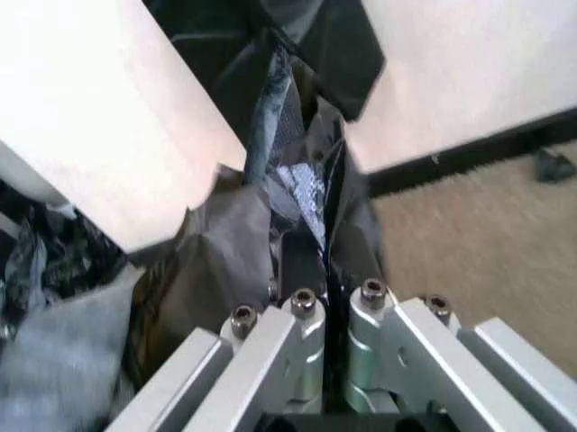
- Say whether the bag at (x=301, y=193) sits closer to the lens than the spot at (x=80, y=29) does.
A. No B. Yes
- B. Yes
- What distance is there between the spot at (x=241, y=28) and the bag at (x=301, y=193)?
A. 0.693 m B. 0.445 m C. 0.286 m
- C. 0.286 m
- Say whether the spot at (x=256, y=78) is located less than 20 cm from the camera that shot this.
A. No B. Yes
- A. No
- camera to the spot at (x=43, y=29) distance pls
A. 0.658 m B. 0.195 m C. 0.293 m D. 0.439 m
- D. 0.439 m
